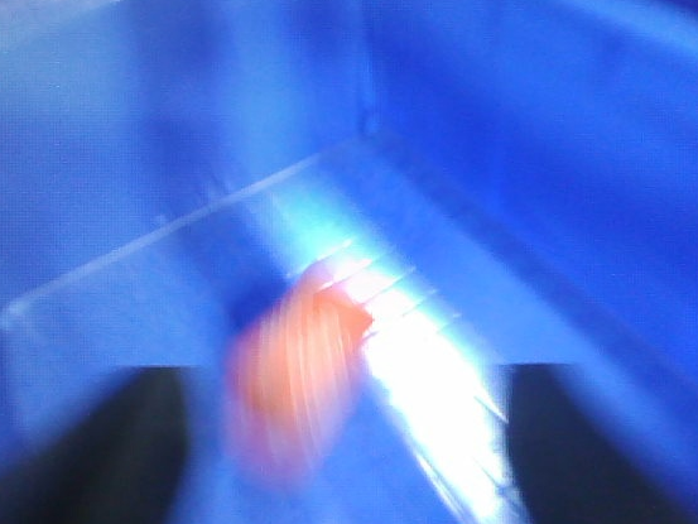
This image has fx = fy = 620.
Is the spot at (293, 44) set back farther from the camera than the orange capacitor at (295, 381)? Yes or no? yes
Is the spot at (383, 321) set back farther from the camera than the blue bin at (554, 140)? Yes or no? yes
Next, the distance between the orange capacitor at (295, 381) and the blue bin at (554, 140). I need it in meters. 0.178 meters
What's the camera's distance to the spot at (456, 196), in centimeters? 38.3 centimeters
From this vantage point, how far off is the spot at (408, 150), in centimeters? 41.4 centimeters
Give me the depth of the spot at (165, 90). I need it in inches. 14.3 inches
